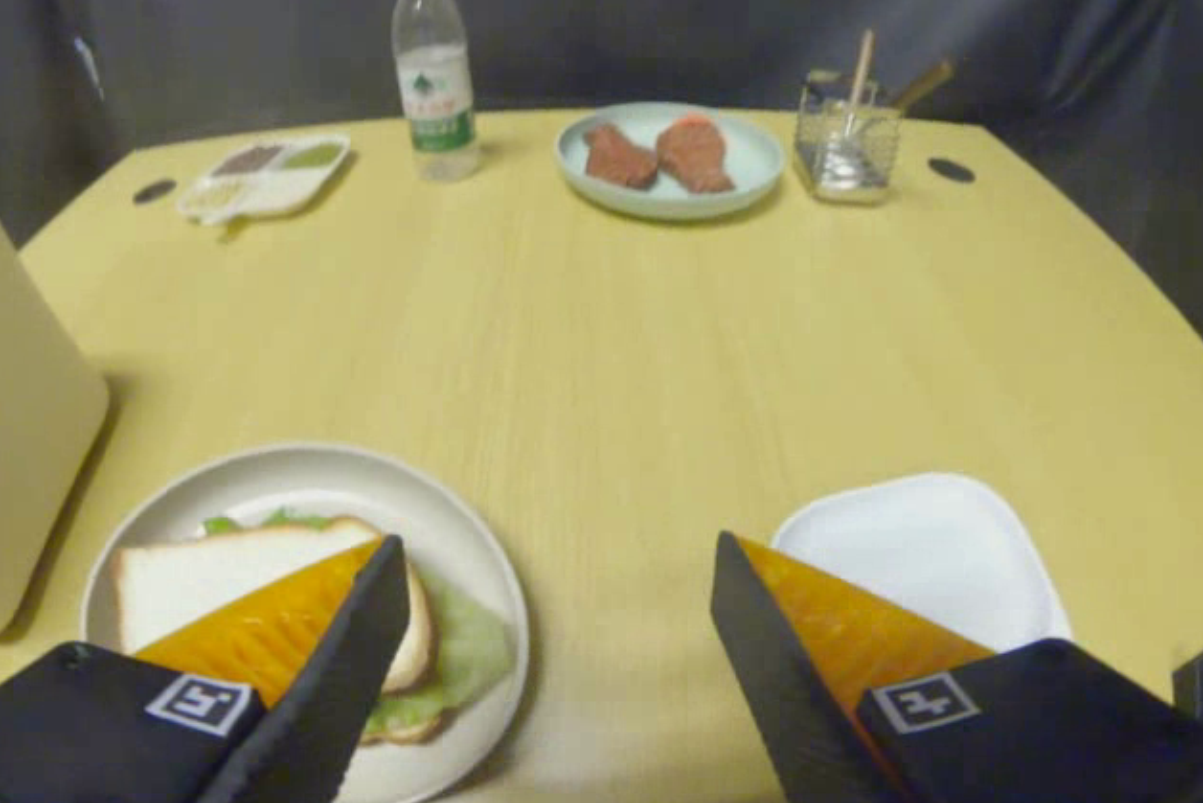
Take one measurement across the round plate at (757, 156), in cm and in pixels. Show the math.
Real size: about 21.3 cm
Edge pixels: (556, 160), (784, 160)
Apparent size = 784 - 556 = 228 px
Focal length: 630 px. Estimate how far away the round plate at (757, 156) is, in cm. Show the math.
Depth = focal length * real size / apparent size = 630 * 21.3 / 228 = 58.9 cm
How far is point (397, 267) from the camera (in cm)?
45.9
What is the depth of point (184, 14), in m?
0.678
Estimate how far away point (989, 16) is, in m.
0.640
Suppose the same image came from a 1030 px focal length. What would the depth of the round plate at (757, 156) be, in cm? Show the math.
Depth = focal length * real size / apparent size = 1030 * 21.3 / 228 = 96.2 cm
